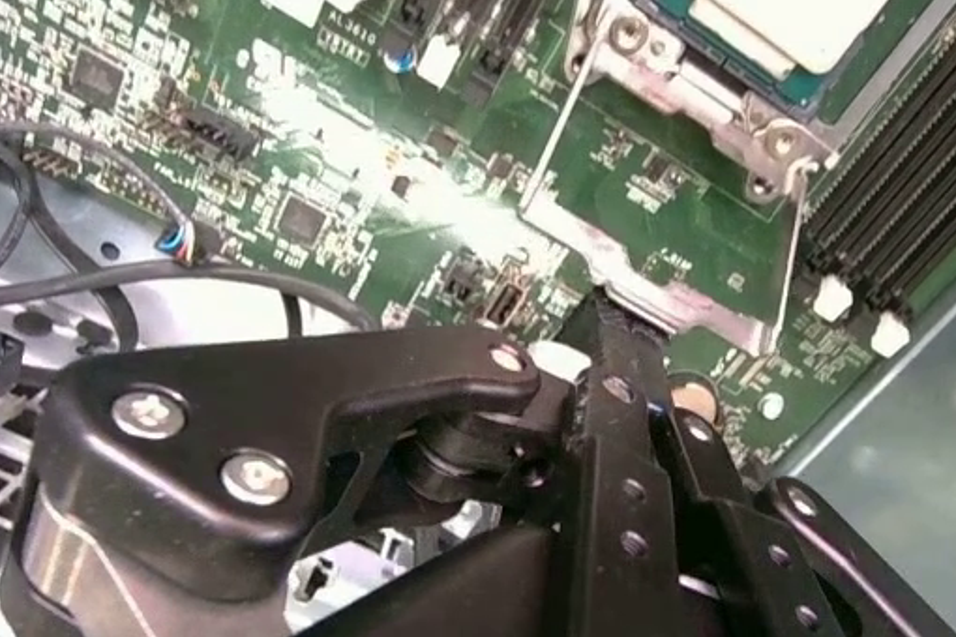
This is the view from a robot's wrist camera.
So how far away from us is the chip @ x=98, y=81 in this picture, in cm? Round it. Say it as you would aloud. eighteen centimetres
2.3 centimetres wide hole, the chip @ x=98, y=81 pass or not yep
